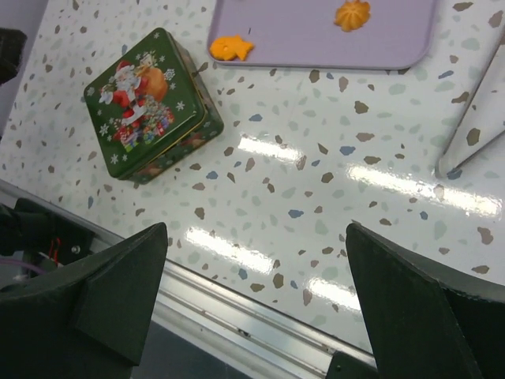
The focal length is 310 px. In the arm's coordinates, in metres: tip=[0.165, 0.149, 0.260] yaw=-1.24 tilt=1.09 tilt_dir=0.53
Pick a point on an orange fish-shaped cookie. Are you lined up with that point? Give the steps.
Orange fish-shaped cookie: at (226, 47)
Going straight down, the gripper lands at: (331, 242)
Gap right in the picture ≈ -0.133 m
Gap up in the picture ≈ 0.279 m
Picture right, in the arm's axes = (cos(yaw), sin(yaw)) = (cos(-1.24), sin(-1.24)) = (0.325, -0.946)
Picture up, in the arm's axes = (-sin(yaw), cos(yaw)) = (0.946, 0.325)
Move = gap right × picture right + gap up × picture up = -0.133 × (0.325, -0.946) + 0.279 × (0.946, 0.325) = (0.221, 0.216) m
New position = tip + move = (0.165, 0.149) + (0.221, 0.216) = (0.386, 0.365) m
Distance to move = √(0.221² + 0.216²) = 0.309 m
Lined up (within 0.02 m)? 0.309 ≥ 0.02, so no
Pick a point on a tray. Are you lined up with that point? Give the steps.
Tray: at (293, 33)
Going straight down, the gripper lands at: (331, 242)
Gap right in the picture ≈ -0.037 m
Gap up in the picture ≈ 0.287 m
Picture right, in the arm's axes = (cos(yaw), sin(yaw)) = (cos(-1.24), sin(-1.24)) = (0.325, -0.946)
Picture up, in the arm's axes = (-sin(yaw), cos(yaw)) = (0.946, 0.325)
Move = gap right × picture right + gap up × picture up = -0.037 × (0.325, -0.946) + 0.287 × (0.946, 0.325) = (0.259, 0.128) m
New position = tip + move = (0.165, 0.149) + (0.259, 0.128) = (0.424, 0.277) m
Distance to move = √(0.259² + 0.128²) = 0.289 m
Lined up (within 0.02 m)? 0.289 ≥ 0.02, so no
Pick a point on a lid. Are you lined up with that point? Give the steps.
Lid: at (144, 103)
Going straight down, the gripper lands at: (331, 242)
Gap right in the picture ≈ -0.233 m
Gap up in the picture ≈ 0.189 m
Picture right, in the arm's axes = (cos(yaw), sin(yaw)) = (cos(-1.24), sin(-1.24)) = (0.325, -0.946)
Picture up, in the arm's axes = (-sin(yaw), cos(yaw)) = (0.946, 0.325)
Move = gap right × picture right + gap up × picture up = -0.233 × (0.325, -0.946) + 0.189 × (0.946, 0.325) = (0.103, 0.282) m
New position = tip + move = (0.165, 0.149) + (0.103, 0.282) = (0.268, 0.431) m
Distance to move = √(0.103² + 0.282²) = 0.300 m
Lined up (within 0.02 m)? 0.300 ≥ 0.02, so no
